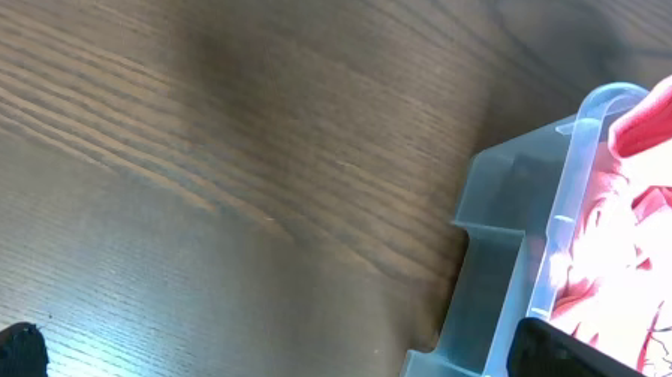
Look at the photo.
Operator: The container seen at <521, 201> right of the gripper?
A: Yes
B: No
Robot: A
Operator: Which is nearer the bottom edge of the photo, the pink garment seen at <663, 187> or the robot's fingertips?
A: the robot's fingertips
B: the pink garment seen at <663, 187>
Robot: A
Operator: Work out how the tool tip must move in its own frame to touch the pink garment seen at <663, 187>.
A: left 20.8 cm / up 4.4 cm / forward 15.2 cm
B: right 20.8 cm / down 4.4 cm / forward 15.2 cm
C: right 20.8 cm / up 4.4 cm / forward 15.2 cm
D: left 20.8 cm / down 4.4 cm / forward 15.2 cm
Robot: B
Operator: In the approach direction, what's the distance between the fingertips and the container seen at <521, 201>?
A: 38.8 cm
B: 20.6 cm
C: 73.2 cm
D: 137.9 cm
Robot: B
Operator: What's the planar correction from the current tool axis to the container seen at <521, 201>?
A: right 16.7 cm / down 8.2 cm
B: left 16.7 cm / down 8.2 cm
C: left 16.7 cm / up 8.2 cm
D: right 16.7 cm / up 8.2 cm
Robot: A
